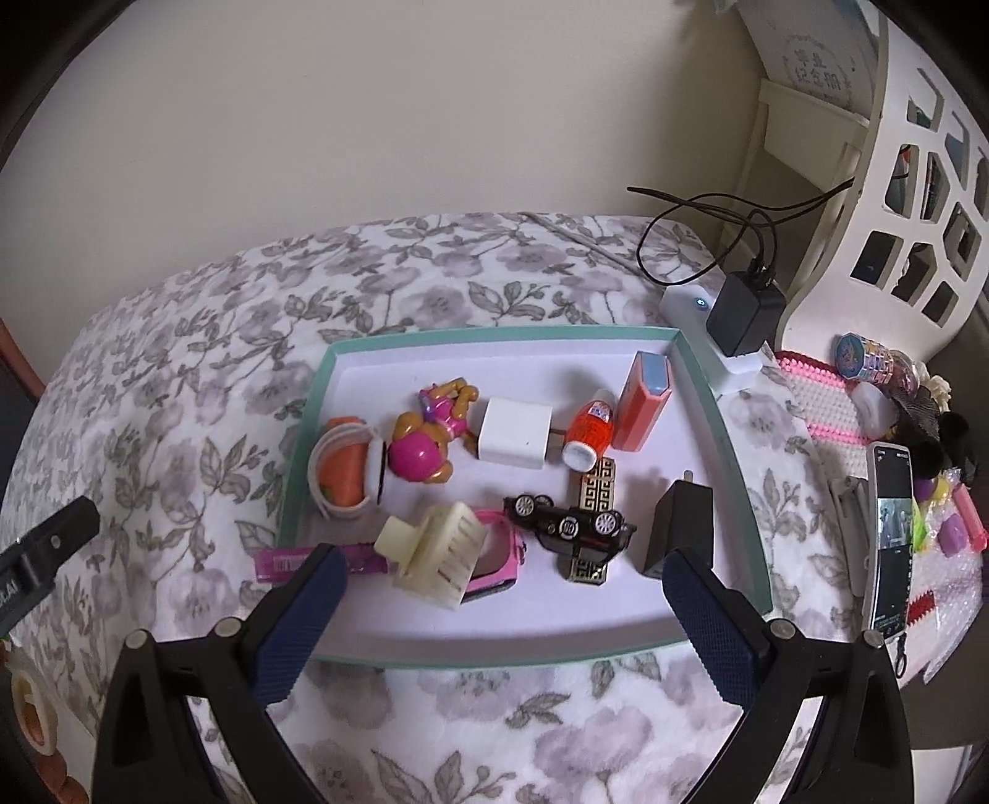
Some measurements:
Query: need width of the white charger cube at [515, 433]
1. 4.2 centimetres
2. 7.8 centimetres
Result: 1
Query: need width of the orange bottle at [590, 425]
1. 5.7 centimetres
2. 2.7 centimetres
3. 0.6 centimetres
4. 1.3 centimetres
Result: 2
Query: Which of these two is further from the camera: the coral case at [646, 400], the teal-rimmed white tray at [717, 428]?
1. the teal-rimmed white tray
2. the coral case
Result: 1
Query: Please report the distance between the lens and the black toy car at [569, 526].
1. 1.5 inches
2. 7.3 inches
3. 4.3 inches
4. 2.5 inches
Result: 2
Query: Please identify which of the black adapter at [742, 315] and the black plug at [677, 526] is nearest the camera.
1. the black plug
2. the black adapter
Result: 1
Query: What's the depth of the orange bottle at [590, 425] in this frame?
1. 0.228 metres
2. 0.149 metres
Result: 1
